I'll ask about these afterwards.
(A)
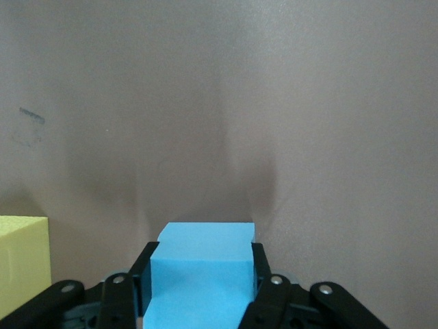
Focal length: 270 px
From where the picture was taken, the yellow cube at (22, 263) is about 0.17 metres away.
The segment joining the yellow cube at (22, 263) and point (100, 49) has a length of 0.15 metres.
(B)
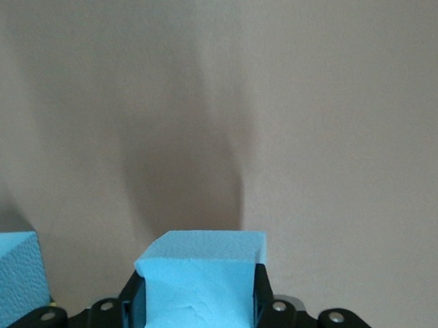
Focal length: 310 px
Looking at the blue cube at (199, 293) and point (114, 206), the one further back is point (114, 206).
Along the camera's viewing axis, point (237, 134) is 0.21 metres out.
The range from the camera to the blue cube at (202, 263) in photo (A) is 0.13 metres.
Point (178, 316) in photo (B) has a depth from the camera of 0.14 metres.
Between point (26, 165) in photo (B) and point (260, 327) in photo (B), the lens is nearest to point (260, 327) in photo (B).
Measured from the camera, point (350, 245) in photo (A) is 0.18 metres away.
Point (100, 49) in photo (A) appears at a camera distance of 0.18 metres.
